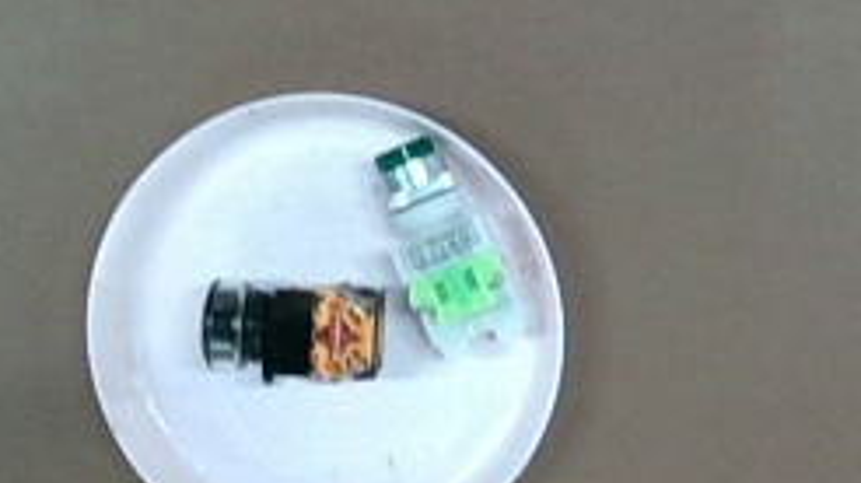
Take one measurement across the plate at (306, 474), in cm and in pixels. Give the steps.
Actual size: about 18.5 cm
Edge pixels: (89, 332), (561, 332)
Apparent size = 561 - 89 = 472 px
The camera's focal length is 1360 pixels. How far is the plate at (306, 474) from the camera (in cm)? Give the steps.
Depth = focal length * actual size / apparent size = 1360 * 18.5 / 472 = 53.3 cm
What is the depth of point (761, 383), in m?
0.536
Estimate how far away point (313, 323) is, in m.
0.509
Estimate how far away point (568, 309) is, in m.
0.535
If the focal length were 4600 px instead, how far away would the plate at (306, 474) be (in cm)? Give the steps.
Depth = focal length * actual size / apparent size = 4600 * 18.5 / 472 = 180.3 cm
